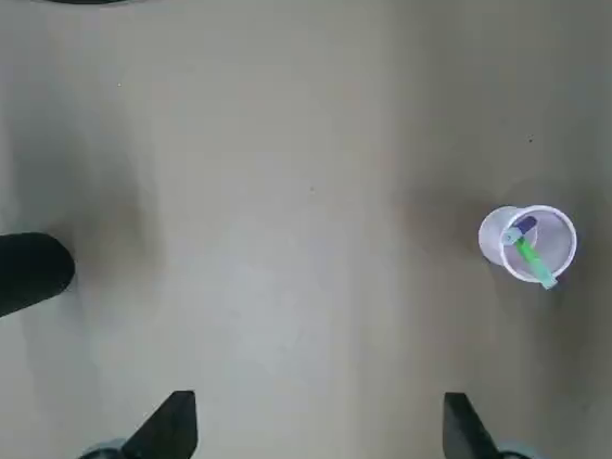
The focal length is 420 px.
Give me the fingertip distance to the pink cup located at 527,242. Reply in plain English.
The pink cup located at 527,242 sits 43.9 cm from the gripper's fingertips.
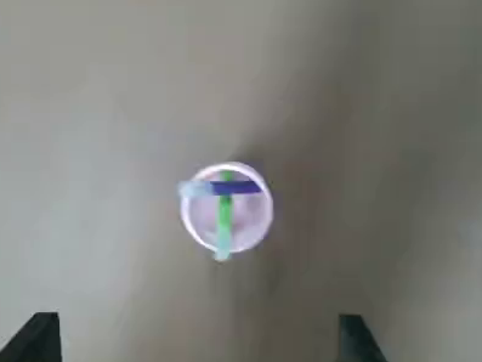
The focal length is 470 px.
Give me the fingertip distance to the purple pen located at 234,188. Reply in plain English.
The purple pen located at 234,188 sits 36.8 cm from the gripper's fingertips.
